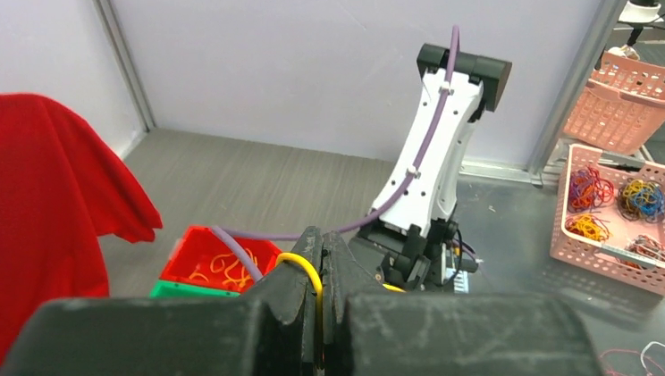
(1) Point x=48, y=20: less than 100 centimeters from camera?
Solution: yes
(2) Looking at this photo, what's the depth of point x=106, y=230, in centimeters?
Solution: 61.6 centimeters
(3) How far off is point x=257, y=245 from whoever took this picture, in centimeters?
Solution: 70.0 centimeters
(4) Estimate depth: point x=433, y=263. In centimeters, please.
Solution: 72.0 centimeters
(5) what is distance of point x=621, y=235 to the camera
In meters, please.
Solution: 0.770 meters
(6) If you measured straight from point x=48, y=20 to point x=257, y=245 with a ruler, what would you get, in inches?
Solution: 23.9 inches
